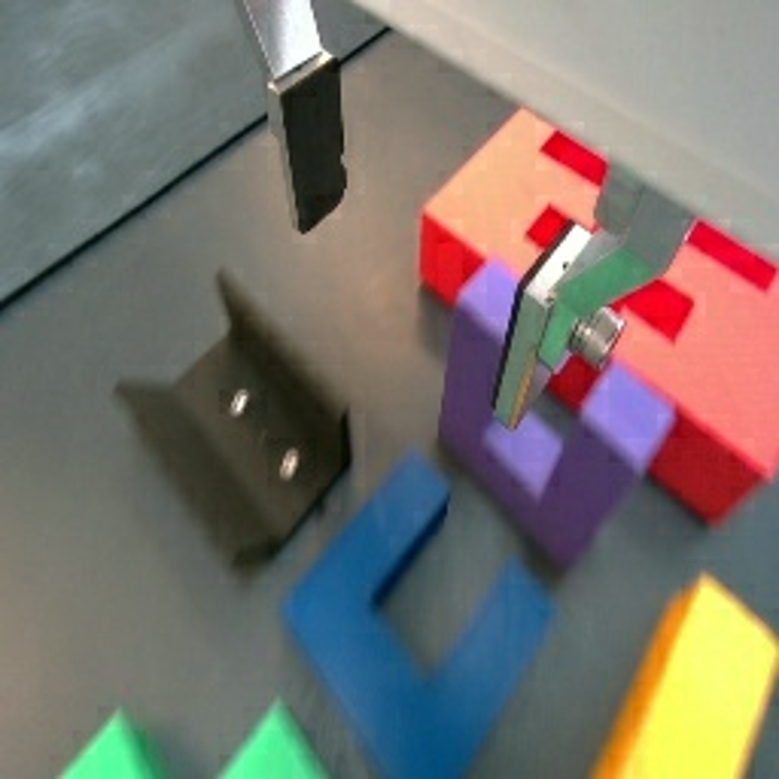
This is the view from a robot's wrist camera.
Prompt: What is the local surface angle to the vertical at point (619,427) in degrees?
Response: 89

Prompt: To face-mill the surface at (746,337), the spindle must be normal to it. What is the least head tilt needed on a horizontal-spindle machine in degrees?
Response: 89

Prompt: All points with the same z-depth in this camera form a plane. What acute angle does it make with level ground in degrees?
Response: 34

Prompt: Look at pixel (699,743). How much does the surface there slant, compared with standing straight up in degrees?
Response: 89

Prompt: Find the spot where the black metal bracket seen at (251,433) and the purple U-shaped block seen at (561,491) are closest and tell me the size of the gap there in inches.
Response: 2.2

